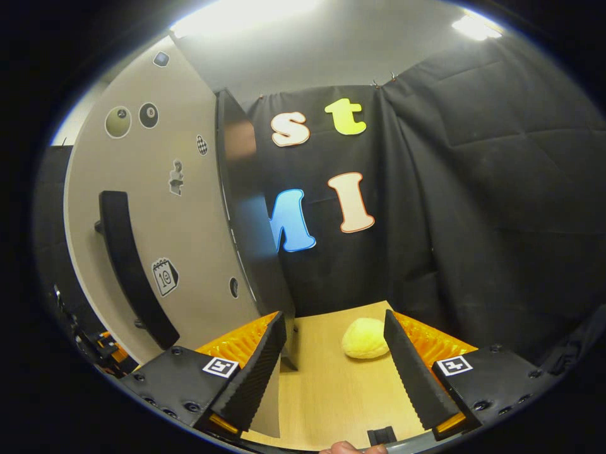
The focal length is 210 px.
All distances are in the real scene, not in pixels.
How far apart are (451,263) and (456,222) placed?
3.28 inches

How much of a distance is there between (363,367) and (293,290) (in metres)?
0.21

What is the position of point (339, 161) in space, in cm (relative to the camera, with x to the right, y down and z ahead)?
(6.4, -14.0, 35.3)

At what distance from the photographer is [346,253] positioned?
360mm

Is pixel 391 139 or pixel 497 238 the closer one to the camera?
pixel 497 238

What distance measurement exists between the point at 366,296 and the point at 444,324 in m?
0.19

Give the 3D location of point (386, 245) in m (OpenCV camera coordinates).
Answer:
(0.157, 0.040, 0.355)

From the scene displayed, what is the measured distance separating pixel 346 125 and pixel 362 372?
473 mm

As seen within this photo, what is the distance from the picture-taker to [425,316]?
12.70 inches

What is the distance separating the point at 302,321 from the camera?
0.34m

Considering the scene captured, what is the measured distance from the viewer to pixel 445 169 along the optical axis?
258 mm

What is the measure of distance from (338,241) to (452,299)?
25.5cm

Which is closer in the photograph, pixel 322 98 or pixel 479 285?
pixel 479 285

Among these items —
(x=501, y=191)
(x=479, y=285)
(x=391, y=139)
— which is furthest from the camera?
(x=391, y=139)

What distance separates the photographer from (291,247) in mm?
356

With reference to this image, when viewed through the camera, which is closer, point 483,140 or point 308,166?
point 483,140

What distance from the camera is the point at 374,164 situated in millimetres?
351

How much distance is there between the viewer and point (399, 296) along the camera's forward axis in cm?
35.3

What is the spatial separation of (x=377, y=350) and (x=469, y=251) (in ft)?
0.75

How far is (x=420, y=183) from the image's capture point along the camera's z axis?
0.31m

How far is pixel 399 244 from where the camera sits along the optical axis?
344 mm

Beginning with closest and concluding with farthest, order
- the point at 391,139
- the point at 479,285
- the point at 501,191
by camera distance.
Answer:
the point at 501,191
the point at 479,285
the point at 391,139

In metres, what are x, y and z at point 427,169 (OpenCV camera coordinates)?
(0.213, -0.118, 0.290)
